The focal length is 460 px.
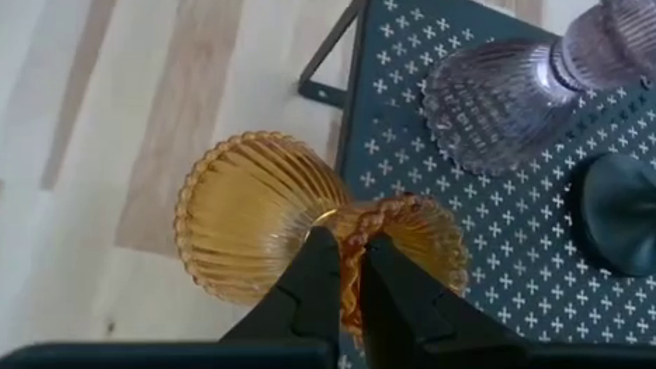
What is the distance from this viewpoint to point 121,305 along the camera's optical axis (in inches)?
11.11

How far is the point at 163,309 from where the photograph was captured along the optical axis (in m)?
0.291

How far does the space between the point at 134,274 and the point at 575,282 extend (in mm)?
252

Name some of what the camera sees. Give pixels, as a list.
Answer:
- amber glass holder (261, 218)

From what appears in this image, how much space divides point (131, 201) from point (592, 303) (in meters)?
0.272

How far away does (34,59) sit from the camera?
0.954 feet

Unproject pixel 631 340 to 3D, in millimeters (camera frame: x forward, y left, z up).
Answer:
(240, -152, -78)

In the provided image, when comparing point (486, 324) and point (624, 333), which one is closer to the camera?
point (486, 324)

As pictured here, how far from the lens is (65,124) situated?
0.952 feet

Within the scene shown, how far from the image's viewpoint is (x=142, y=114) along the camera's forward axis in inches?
12.21

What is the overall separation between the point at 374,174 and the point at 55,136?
0.214m

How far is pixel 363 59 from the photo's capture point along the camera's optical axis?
8.60 inches

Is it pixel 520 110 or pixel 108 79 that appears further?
pixel 108 79

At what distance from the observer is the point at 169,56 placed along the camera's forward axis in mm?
325

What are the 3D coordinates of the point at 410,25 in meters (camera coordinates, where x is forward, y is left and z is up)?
(0.233, -0.042, 0.081)

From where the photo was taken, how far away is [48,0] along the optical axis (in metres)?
0.302

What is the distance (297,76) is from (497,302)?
0.739 ft

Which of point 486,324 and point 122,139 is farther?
point 122,139
